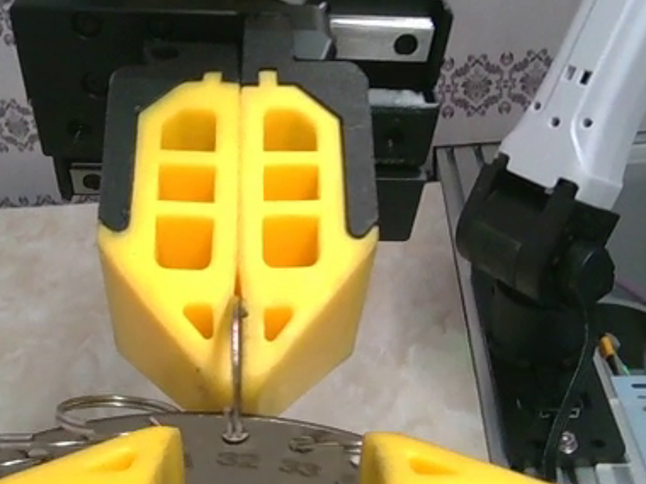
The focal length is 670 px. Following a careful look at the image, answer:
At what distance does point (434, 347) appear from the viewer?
1.705 ft

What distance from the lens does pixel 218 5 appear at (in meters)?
0.145

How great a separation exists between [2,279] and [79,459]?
2.095 feet

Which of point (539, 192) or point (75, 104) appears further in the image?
point (539, 192)

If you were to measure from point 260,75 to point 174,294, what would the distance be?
50 mm

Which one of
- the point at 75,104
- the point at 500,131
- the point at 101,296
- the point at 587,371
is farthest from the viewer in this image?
the point at 500,131

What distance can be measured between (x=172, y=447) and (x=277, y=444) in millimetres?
28

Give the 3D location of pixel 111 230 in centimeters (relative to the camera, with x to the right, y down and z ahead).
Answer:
(-3.7, -0.2, 11.5)

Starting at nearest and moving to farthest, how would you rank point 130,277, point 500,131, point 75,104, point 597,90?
point 130,277 → point 75,104 → point 597,90 → point 500,131

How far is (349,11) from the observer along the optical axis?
0.159 metres

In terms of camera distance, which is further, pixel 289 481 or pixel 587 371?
pixel 587 371

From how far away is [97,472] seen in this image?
7.6 cm

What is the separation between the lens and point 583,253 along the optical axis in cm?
40.0

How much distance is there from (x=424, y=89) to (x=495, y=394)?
0.347m

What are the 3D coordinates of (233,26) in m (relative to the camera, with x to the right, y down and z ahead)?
(-0.020, -0.048, 0.145)

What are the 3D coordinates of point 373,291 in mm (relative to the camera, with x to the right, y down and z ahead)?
(42, 42, 579)

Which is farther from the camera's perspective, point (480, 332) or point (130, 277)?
point (480, 332)

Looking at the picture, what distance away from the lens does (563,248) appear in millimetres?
404

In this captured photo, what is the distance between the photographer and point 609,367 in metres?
0.491

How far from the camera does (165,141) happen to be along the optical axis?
128 millimetres

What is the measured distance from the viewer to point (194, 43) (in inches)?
5.76

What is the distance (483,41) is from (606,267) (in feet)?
1.150

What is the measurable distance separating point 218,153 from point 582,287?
1.092 ft
